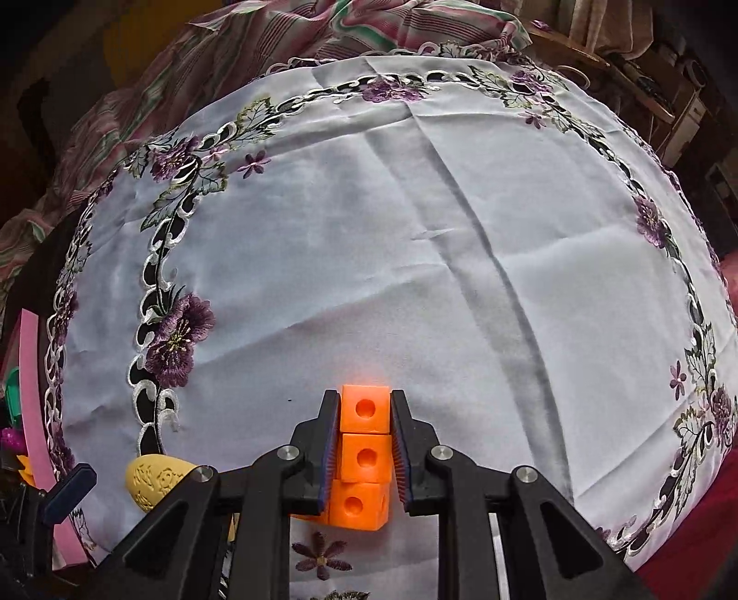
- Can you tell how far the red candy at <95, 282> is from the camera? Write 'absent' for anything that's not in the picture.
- absent
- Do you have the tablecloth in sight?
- yes
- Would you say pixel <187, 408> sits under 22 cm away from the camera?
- yes
